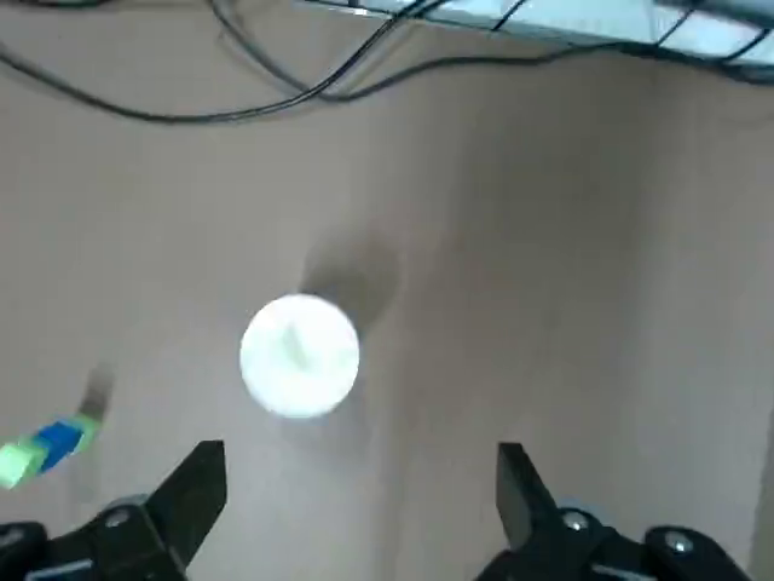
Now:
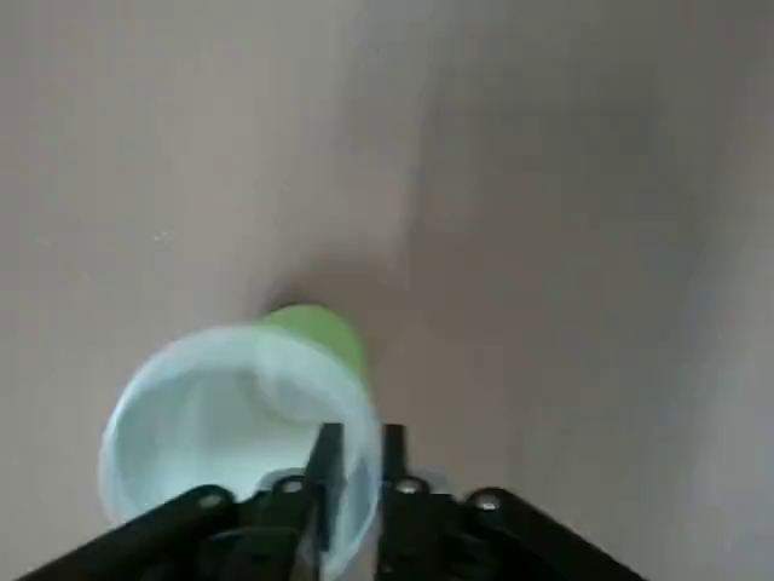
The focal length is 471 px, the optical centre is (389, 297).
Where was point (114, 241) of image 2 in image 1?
[199, 290]
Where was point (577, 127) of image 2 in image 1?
[457, 220]
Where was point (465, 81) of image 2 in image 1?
[394, 198]
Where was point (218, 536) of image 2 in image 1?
on the gripper
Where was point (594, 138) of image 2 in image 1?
[467, 226]
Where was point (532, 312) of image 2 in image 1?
[438, 324]
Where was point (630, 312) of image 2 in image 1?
[494, 322]
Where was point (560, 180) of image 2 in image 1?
[450, 250]
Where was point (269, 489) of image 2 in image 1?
on the gripper
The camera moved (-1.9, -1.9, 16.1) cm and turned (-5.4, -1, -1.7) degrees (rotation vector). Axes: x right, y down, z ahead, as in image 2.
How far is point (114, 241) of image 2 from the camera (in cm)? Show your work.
Match in image 1: (199, 290)
Lens distortion: small
With the camera's turn undone = (199, 290) rotated by (5.4, 1, 1.7) degrees = (208, 240)
Disparity in x = 208 - 114 = 94 px
Pixels from centre = 208 - 389 = -181 px
Depth = (focal length * move right - pixels from centre * move ahead) / disparity = (471 * (-1.9) - (-181) * 16.1) / 94 = (-894.9 - (-2914.1)) / 94 = 2019.2 / 94 = 21.5 cm
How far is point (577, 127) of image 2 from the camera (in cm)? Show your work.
Match in image 1: (457, 220)
Lens distortion: small
With the camera's turn undone = (457, 220) rotated by (5.4, 1, 1.7) degrees = (470, 176)
Disparity in x = 470 - 577 = -107 px
Pixels from centre = 470 - 389 = 81 px
Depth = (focal length * move right - pixels from centre * move ahead) / disparity = (471 * (-1.9) - 81 * 16.1) / (-107) = (-894.9 - 1304.1) / (-107) = -2199 / (-107) = 20.6 cm
